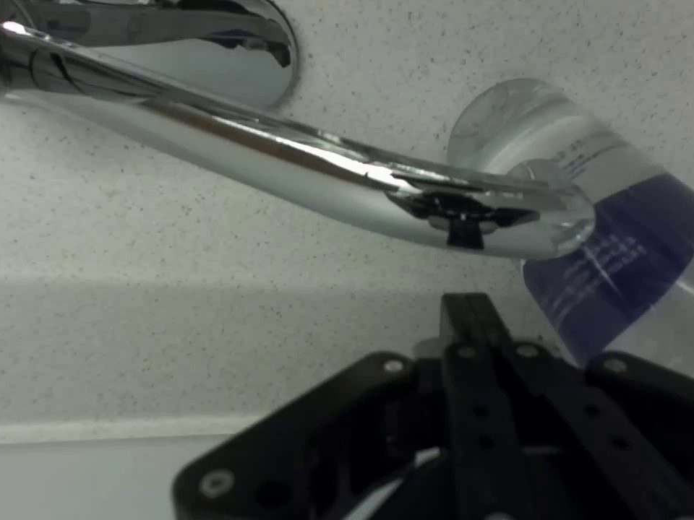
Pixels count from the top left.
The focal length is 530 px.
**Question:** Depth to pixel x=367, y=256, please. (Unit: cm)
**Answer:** Somewhere near 33.3cm.

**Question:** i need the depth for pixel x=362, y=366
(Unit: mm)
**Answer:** Pixel x=362, y=366 sits about 121mm away.

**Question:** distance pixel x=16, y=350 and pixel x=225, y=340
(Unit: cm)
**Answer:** Around 9.8cm, point to point.

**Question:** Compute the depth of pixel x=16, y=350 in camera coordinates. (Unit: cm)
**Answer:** I'd say 26.4cm.

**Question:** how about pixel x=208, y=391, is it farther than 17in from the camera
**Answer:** Nope

